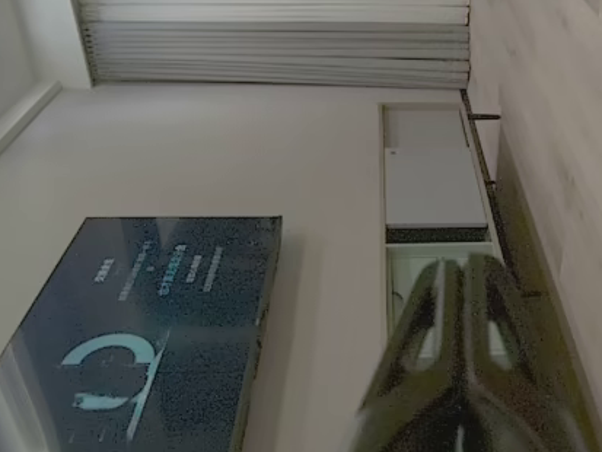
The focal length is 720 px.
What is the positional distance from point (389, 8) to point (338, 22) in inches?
11.89

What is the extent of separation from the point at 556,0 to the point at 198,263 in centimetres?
145.6

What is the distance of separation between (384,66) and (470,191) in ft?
6.514

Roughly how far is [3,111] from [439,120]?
2.355 metres

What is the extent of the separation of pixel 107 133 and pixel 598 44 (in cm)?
274.1

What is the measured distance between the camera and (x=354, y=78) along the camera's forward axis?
167.27 inches

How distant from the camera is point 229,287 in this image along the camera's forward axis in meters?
2.470

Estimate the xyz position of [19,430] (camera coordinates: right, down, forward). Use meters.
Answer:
(-0.687, 0.512, 2.067)

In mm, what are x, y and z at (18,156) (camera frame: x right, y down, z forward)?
(-1261, -323, 3657)

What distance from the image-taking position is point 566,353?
2016 mm

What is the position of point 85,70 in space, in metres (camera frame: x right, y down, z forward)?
(-1.180, -0.874, 4.368)

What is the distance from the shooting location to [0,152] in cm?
369.8

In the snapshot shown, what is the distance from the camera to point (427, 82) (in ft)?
13.533

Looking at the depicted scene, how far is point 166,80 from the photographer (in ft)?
14.569

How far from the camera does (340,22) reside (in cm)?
411.7

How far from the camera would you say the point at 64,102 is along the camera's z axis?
4169 mm

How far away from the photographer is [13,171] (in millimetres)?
3522
